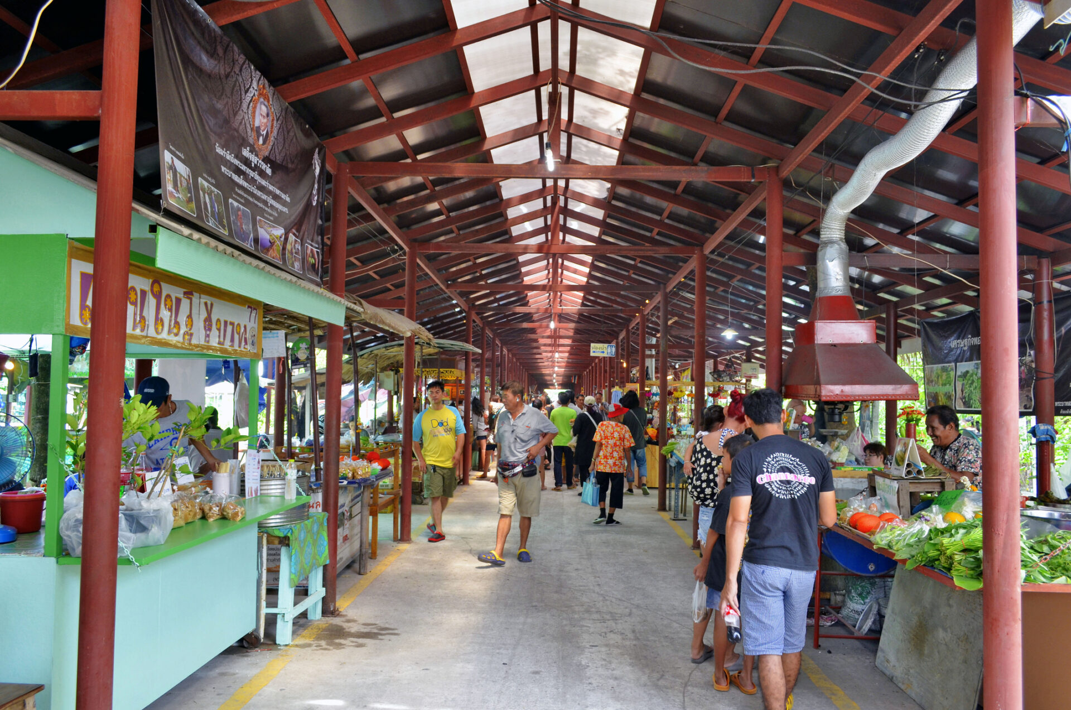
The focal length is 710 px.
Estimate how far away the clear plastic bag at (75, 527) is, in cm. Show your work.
Endpoints: (60, 534), (133, 534)
Physical size ≈ 34.6 cm
Apparent size = 133 − 60 = 73 px
Depth = focal length × physical size ÷ apparent size = 710 × 34.6 ÷ 73 = 336.5 cm
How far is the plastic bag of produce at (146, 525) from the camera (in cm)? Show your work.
Endpoints: (122, 519), (172, 519)
Physical size ≈ 25.3 cm
Apparent size = 172 − 122 = 50 px
Depth = focal length × physical size ÷ apparent size = 710 × 25.3 ÷ 50 = 359.3 cm
